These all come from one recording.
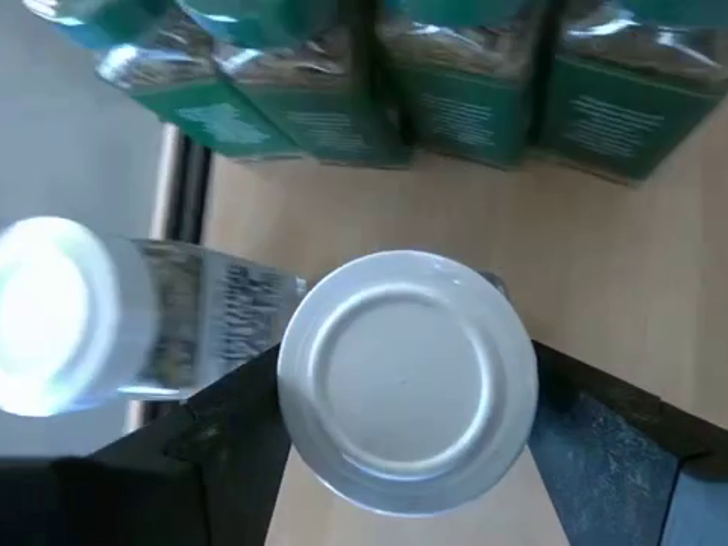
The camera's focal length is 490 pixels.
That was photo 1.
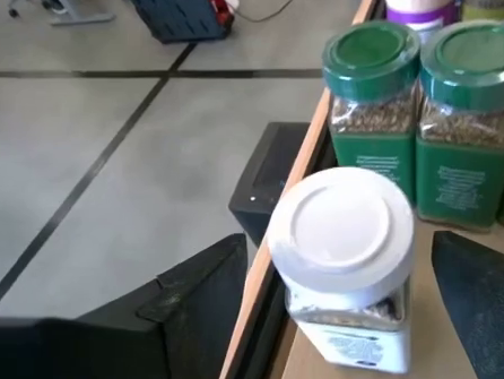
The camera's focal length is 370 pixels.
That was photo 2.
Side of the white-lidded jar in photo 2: right.
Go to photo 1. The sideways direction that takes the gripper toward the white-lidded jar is left.
